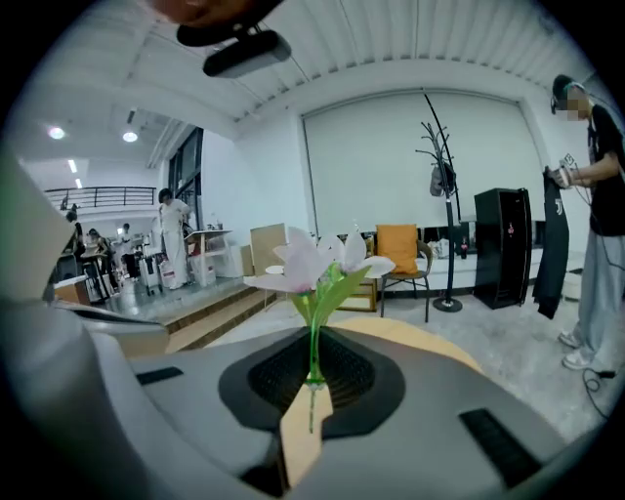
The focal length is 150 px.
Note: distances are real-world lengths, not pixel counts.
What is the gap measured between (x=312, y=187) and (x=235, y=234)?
4.768ft

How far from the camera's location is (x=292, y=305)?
5.591 ft

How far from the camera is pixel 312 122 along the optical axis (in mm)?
1709

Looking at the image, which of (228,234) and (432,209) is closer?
(432,209)

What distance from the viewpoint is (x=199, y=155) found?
292.0 centimetres

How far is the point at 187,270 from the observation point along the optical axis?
1.970 metres

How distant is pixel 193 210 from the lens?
3.184 metres

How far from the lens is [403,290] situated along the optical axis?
1.472 metres

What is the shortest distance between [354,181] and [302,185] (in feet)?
2.088

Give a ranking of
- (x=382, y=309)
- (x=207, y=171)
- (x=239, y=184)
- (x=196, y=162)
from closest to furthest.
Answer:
(x=382, y=309), (x=239, y=184), (x=207, y=171), (x=196, y=162)

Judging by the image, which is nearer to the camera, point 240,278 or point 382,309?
point 382,309

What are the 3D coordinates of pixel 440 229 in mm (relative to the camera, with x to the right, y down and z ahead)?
(1438, -270, 1386)

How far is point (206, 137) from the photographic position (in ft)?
7.640

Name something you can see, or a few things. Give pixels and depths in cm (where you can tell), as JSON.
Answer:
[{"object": "coat stand", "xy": [449, 234], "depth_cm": 104.9}, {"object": "bystander", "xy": [597, 204]}, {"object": "orange chair", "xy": [399, 239], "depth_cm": 128.8}]

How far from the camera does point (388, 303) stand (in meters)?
1.459

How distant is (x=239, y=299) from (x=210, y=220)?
1861mm

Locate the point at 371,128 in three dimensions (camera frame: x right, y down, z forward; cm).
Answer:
(69.8, -156.5, 145.2)

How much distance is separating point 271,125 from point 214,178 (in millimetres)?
1504
